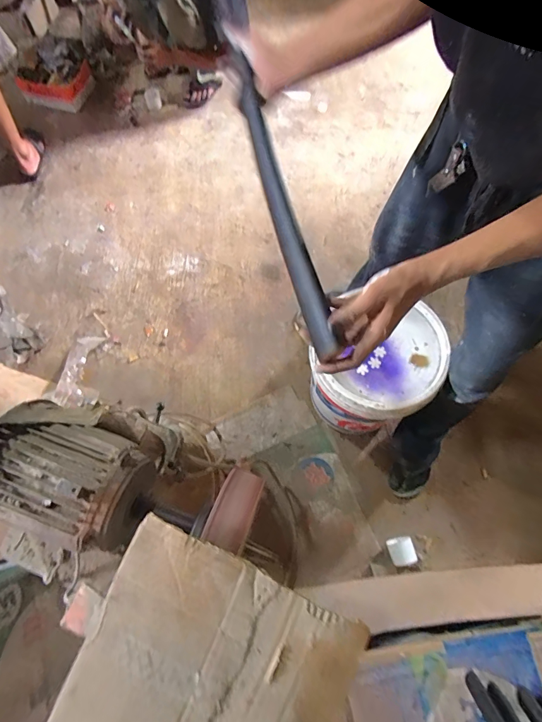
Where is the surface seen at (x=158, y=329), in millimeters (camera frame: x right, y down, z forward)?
(-388, -108, 1288)

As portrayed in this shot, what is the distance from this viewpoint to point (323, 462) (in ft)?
3.623

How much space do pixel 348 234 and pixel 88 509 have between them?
4.301 feet

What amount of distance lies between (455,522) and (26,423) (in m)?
1.046

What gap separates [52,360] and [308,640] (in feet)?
4.051

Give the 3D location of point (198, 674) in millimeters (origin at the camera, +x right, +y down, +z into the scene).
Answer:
(-60, 258, 308)

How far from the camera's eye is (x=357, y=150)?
161.7 centimetres

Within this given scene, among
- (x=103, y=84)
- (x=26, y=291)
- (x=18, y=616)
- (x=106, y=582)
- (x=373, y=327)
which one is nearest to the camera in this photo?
(x=373, y=327)

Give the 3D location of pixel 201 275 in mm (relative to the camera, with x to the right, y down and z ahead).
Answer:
(-256, -314, 1375)

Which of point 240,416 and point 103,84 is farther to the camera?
point 103,84

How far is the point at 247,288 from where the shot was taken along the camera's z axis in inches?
52.68

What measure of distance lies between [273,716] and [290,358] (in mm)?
979

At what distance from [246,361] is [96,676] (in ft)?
3.145

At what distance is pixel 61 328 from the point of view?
1.298 m

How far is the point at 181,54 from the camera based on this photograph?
158.1cm

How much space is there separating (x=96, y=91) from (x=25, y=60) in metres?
0.342

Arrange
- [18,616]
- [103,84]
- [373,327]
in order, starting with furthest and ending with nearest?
[103,84], [18,616], [373,327]

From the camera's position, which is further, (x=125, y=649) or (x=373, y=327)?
(x=373, y=327)

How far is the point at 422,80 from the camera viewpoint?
5.484 feet

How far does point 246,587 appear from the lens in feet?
1.048

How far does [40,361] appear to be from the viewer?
4.078 ft

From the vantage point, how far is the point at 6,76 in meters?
1.718

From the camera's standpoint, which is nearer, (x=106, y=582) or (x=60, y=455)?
(x=60, y=455)
